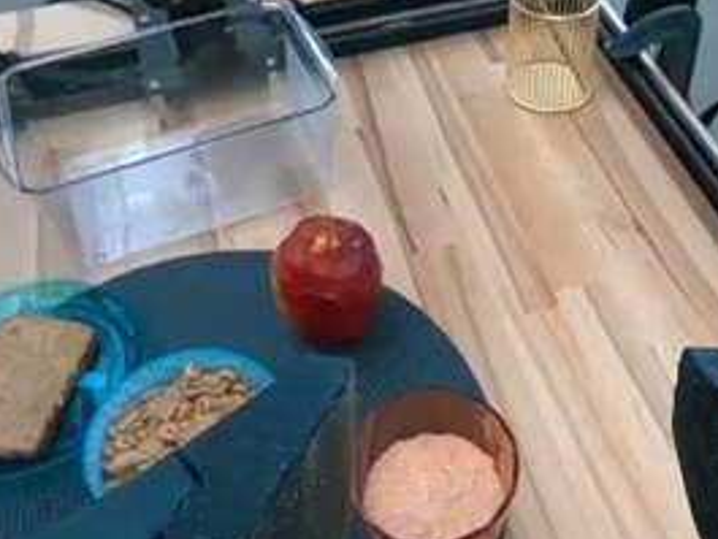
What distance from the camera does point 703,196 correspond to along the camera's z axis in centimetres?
70.4

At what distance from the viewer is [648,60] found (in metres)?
0.794

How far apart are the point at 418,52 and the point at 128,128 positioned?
0.280 metres

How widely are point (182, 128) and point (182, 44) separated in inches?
2.91

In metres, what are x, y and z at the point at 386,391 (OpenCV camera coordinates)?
(0.020, 0.083, 0.609)

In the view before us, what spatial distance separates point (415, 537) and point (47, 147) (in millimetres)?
510

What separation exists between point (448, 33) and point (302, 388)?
0.817 meters

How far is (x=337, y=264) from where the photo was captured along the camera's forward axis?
0.581 m

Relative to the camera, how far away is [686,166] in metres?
0.726

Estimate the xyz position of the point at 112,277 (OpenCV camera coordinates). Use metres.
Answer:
(-0.187, 0.005, 0.698)

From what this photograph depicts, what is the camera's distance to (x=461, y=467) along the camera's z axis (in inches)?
19.07

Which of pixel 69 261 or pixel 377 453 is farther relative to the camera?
pixel 69 261

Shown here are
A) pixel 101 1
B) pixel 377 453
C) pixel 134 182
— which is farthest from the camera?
pixel 101 1

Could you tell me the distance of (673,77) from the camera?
81.4 cm

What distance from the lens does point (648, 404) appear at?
0.588m

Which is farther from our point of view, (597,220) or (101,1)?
(101,1)

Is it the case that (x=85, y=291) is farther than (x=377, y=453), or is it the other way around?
(x=85, y=291)

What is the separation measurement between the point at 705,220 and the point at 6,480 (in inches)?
21.32

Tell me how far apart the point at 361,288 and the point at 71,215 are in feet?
0.741

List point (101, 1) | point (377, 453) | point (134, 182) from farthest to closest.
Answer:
point (101, 1) > point (134, 182) > point (377, 453)

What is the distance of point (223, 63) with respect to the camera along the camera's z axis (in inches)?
31.67

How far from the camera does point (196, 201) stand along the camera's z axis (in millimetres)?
692

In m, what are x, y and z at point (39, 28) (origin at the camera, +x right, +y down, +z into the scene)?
(-0.323, -0.246, 0.915)
